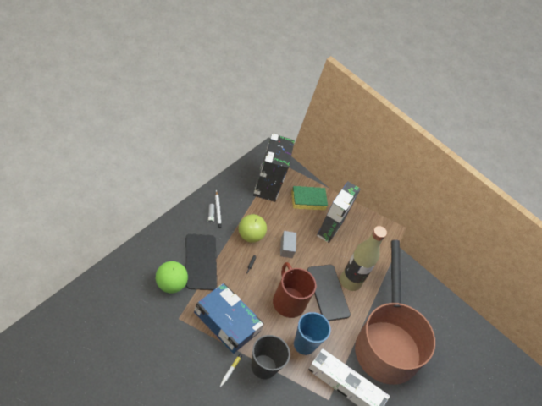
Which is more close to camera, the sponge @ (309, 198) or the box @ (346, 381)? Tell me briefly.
The box, it seems.
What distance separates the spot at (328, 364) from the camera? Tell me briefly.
Roughly 1.9 m from the viewpoint.
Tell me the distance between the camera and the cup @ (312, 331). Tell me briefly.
1.9 m.
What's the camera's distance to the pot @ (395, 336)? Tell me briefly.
Approximately 2.0 m.
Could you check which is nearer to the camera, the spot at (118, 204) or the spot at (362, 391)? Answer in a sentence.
The spot at (362, 391) is closer.
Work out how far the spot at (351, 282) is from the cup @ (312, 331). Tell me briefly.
Somewhere around 0.2 m.
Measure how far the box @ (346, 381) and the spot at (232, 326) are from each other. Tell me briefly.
~0.3 m
